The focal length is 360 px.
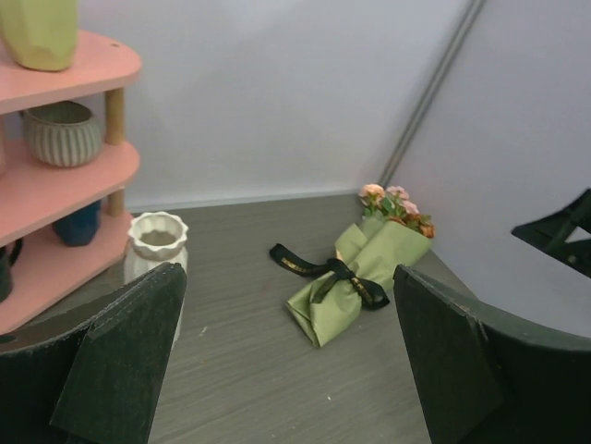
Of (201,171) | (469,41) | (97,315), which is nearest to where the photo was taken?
(97,315)

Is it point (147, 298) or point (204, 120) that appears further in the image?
point (204, 120)

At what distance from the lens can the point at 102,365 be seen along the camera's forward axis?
85 millimetres

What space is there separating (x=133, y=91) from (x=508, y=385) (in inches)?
28.95

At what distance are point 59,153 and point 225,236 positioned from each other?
0.37 metres

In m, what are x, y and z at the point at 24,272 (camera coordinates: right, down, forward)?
(-0.437, 0.078, 0.577)

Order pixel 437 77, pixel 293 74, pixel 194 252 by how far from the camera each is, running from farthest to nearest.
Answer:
pixel 437 77
pixel 293 74
pixel 194 252

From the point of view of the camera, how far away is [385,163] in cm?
116.5

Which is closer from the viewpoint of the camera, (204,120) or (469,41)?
(204,120)

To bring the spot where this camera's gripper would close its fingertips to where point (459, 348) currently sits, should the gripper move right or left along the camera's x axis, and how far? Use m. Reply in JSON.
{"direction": "right", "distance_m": 0.045}

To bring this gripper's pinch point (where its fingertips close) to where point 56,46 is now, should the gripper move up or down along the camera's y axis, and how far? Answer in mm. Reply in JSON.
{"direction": "up", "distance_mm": 219}

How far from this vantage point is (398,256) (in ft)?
2.67

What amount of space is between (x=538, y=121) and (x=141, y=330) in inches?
37.09

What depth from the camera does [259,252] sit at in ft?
2.63

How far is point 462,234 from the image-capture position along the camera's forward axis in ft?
3.25

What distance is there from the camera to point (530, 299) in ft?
2.81

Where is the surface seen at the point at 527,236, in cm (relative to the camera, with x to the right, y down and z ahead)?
(34.1, 1.8, 52.9)

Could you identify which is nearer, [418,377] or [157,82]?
[418,377]

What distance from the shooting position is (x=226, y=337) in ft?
2.05

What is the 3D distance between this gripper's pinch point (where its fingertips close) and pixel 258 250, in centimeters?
66.3

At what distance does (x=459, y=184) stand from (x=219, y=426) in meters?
0.82

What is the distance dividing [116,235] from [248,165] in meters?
0.35

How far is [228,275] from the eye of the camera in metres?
0.73

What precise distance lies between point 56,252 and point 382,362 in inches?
24.21

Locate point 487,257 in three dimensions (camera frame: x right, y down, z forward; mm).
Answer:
(496, 87, 937)

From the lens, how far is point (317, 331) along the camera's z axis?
649mm

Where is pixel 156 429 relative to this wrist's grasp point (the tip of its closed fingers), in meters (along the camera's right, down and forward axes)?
(-0.188, 0.262, 0.341)
